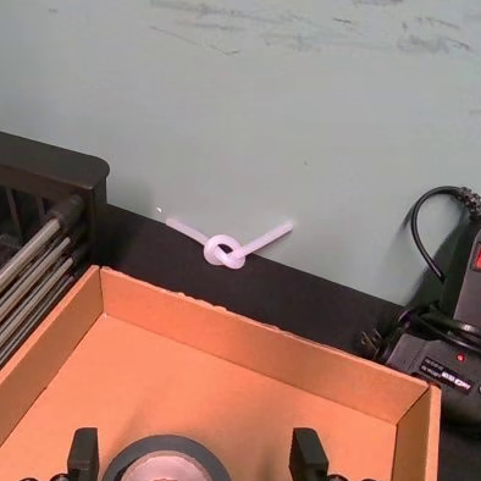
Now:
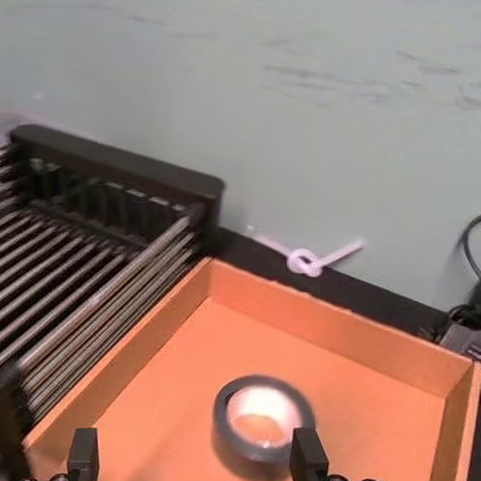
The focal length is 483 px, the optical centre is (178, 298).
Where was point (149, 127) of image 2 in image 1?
[19, 89]
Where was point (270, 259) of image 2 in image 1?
[182, 249]
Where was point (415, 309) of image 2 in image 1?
[356, 302]
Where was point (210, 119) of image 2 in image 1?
[90, 75]
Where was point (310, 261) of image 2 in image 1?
[231, 250]
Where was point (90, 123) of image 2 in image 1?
out of view
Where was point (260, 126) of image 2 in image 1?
[153, 83]
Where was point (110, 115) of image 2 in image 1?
out of view
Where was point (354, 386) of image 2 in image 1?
[288, 419]
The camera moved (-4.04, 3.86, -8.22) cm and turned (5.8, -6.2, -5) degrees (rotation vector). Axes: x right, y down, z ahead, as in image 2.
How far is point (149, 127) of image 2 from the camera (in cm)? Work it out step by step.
Match in image 1: (19, 89)
Lens distortion: small
Corrected for the turn = (19, 89) rotated by (-5.8, 6.2, 5) degrees = (95, 140)
Disparity in x = 95 - 149 = -54 px
Pixels from centre = 95 - 178 = -83 px
Depth = (focal length × move right - pixels from centre × move ahead) / disparity = (483 × (-4.04) - (-83) × (-8.22)) / (-54) = (-1951.32 - 682.26) / (-54) = -2633.58 / (-54) = 48.8 cm
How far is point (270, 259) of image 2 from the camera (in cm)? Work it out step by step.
Match in image 1: (182, 249)
Lens distortion: small
Corrected for the turn = (182, 249) rotated by (-5.8, 6.2, 5) degrees = (236, 301)
Disparity in y = 301 - 259 = 42 px
Pixels from centre = 301 - 298 = 3 px
Depth = (focal length × move down - pixels from centre × move ahead) / disparity = (483 × 3.86 - 3 × (-8.22)) / 42 = (1864.38 - (-24.66)) / 42 = 1889.04 / 42 = 45.0 cm
